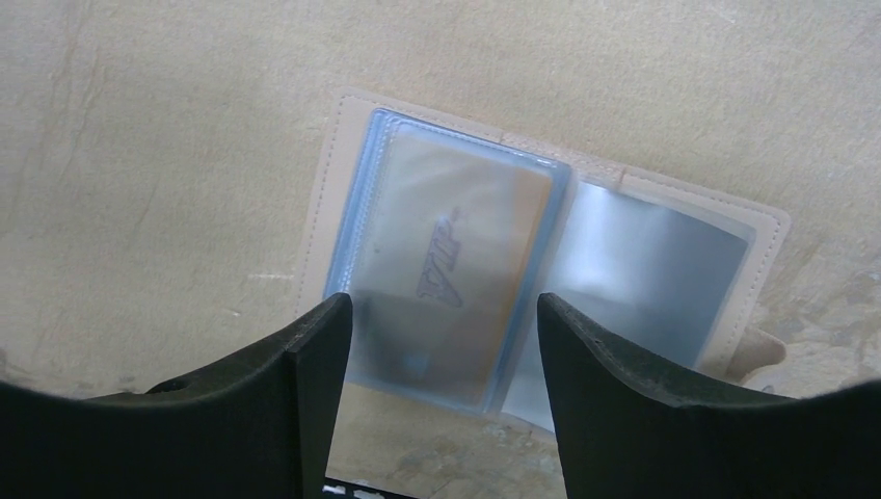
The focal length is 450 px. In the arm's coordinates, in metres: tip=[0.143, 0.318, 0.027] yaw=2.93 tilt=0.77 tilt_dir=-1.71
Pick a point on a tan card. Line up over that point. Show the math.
Tan card: pixel (468, 229)
Where the gripper would land: (447, 292)
Gap right in the image ≈ 0.007 m
Gap up in the image ≈ 0.023 m
Image right, in the arm's axes = (cos(yaw), sin(yaw)) = (cos(2.93), sin(2.93)) = (-0.978, 0.210)
Image up, in the arm's axes = (-sin(yaw), cos(yaw)) = (-0.210, -0.978)
Move = gap right × image right + gap up × image up = 0.007 × (-0.978, 0.210) + 0.023 × (-0.210, -0.978) = (-0.012, -0.021) m
Goal = tip + move = (0.143, 0.318) + (-0.012, -0.021) = (0.131, 0.297) m
Distance to move = √((-0.012)² + (-0.021)²) = 0.024 m
Lined up before moving (within 0.02 m)? 0.024 ≥ 0.02, so no
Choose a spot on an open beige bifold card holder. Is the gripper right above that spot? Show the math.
Open beige bifold card holder: pixel (643, 250)
Where the gripper would land: (447, 292)
Gap right in the image ≈ 0.069 m
Gap up in the image ≈ 0.016 m
Image right, in the arm's axes = (cos(yaw), sin(yaw)) = (cos(2.93), sin(2.93)) = (-0.978, 0.210)
Image up, in the arm's axes = (-sin(yaw), cos(yaw)) = (-0.210, -0.978)
Move = gap right × image right + gap up × image up = 0.069 × (-0.978, 0.210) + 0.016 × (-0.210, -0.978) = (-0.071, -0.001) m
Goal = tip + move = (0.143, 0.318) + (-0.071, -0.001) = (0.072, 0.317) m
Distance to move = √((-0.071)² + (-0.001)²) = 0.071 m
Lined up (within 0.02 m)? 0.071 ≥ 0.02, so no
